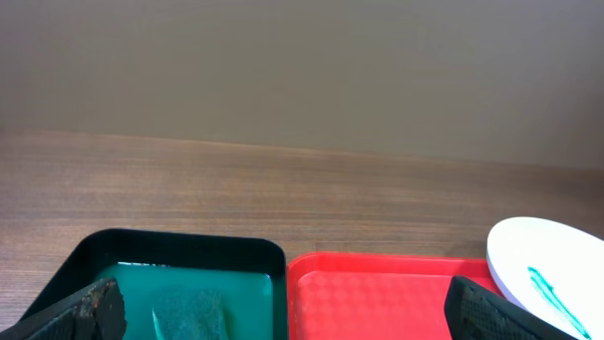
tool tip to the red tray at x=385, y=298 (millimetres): 260
